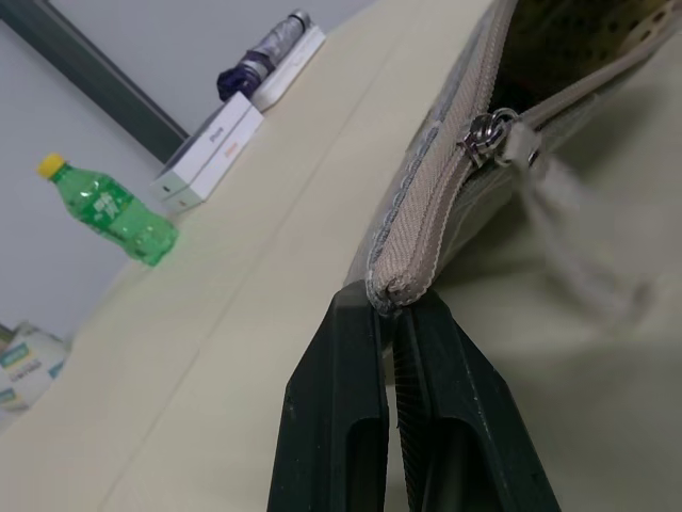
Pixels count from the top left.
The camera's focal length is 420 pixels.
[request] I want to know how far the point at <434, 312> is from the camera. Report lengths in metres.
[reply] roughly 0.076 metres
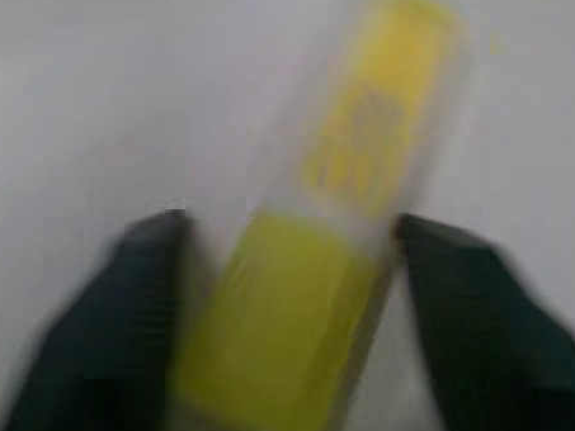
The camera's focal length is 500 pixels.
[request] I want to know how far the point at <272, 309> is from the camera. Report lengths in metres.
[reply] roughly 0.090 metres
